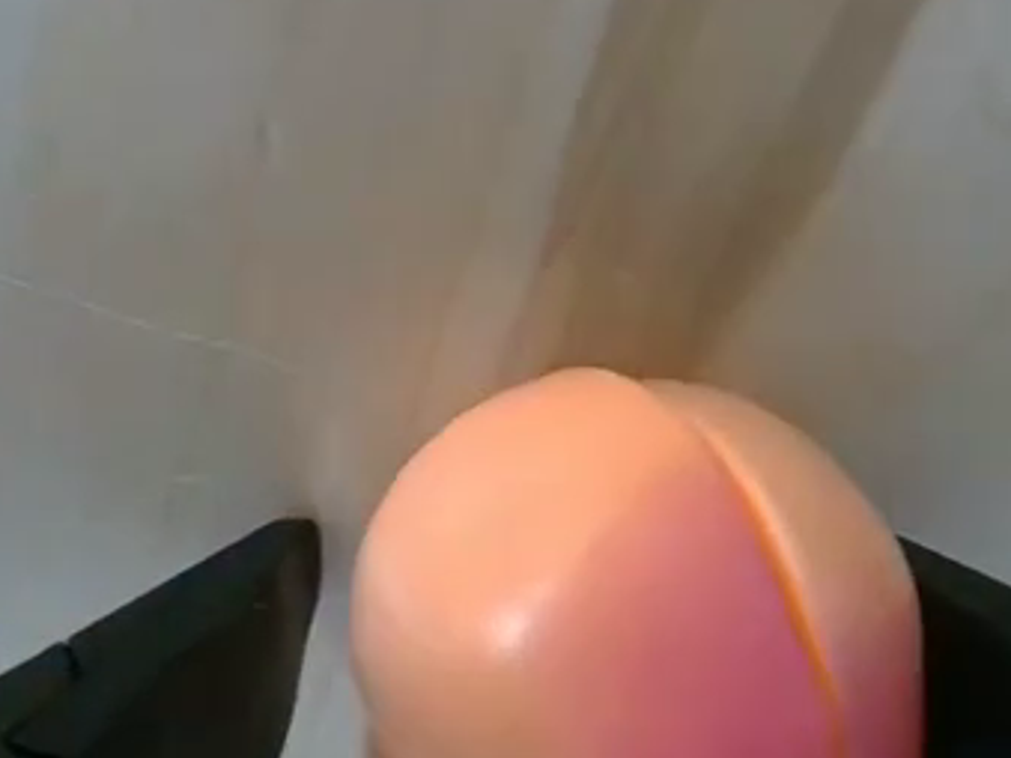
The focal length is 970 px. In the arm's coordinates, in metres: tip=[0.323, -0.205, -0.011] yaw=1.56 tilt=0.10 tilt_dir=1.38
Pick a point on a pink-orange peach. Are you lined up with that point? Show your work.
Pink-orange peach: at (642, 652)
Spot straight below the gripper: (589, 573)
Error right in the image ≈ -0.003 m
Error up in the image ≈ 0.014 m (measured in the arm's xy plane; from this camera angle, the point appears below the landing spot)
Image right, in the arm's axes = (cos(yaw), sin(yaw)) = (cos(1.56), sin(1.56)) = (0.011, 1.000)
Image up, in the arm's axes = (-sin(yaw), cos(yaw)) = (-1.000, 0.011)
Move = error right × image right + error up × image up = -0.003 × (0.011, 1.000) + 0.014 × (-1.000, 0.011) = (-0.014, -0.003) m
New position = tip + move = (0.323, -0.205) + (-0.014, -0.003) = (0.309, -0.208) m
Length of the move = √((-0.014)² + (-0.003)²) = 0.014 m
Lined up (within 0.02 m)? 0.014 < 0.02, so yes
